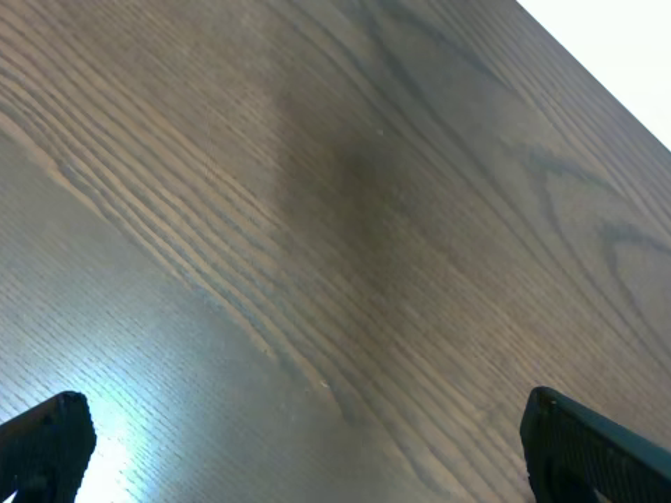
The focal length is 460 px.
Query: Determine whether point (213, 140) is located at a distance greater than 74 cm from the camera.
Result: No.
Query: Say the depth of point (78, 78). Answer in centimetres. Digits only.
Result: 30
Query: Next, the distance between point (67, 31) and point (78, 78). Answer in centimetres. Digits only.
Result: 4
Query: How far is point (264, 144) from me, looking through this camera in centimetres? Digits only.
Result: 33
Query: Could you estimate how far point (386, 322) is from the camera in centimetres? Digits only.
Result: 35
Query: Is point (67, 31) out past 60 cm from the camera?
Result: No.
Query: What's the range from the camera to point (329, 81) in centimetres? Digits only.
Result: 35
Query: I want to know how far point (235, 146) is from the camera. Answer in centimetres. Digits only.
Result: 33
